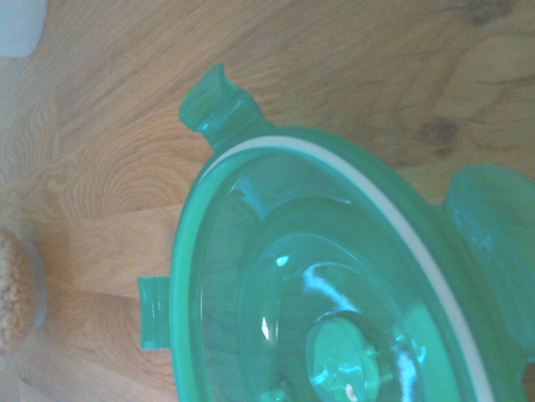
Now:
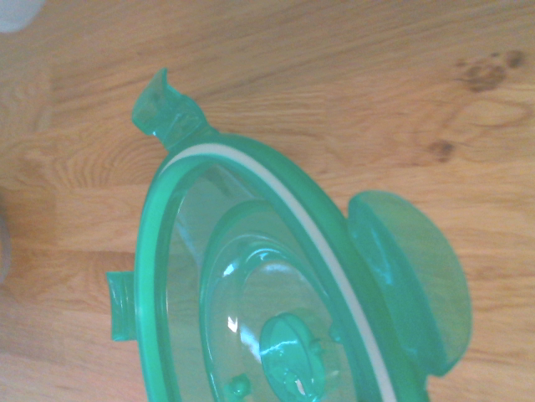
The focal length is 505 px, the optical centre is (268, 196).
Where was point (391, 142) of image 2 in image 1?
[366, 132]
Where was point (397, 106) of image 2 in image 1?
[367, 71]
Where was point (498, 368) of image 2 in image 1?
out of view
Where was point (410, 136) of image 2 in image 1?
[390, 119]
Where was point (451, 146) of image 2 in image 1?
[453, 127]
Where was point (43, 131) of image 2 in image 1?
[56, 159]
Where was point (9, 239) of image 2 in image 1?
[43, 276]
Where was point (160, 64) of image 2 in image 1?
[127, 66]
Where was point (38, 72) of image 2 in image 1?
[48, 96]
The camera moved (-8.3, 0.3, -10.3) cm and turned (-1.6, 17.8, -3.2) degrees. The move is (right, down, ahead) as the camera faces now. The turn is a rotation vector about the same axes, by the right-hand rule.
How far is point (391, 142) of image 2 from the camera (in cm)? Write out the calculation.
Same point in image 1: (366, 132)
Lens distortion: small
Corrected for the turn = (366, 132) rotated by (1.6, -17.8, 3.2) degrees = (212, 120)
Shift in x = 212 - 391 = -179 px
Pixels from centre = 212 - 268 = -56 px
Depth = (focal length · move right - pixels from centre · move ahead) / shift = (505 · (-8.3) - (-56) · (-10.3)) / (-179) = (-4191.5 - 576.8) / (-179) = -4768.3 / (-179) = 26.6 cm
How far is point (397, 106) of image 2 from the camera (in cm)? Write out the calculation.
Same point in image 1: (367, 71)
Lens distortion: small
Corrected for the turn = (367, 71) rotated by (1.6, -17.8, 3.2) degrees = (216, 59)
Shift in x = 216 - 397 = -181 px
Pixels from centre = 216 - 268 = -52 px
Depth = (focal length · move right - pixels from centre · move ahead) / shift = (505 · (-8.3) - (-52) · (-10.3)) / (-181) = (-4191.5 - 535.6) / (-181) = -4727.1 / (-181) = 26.1 cm
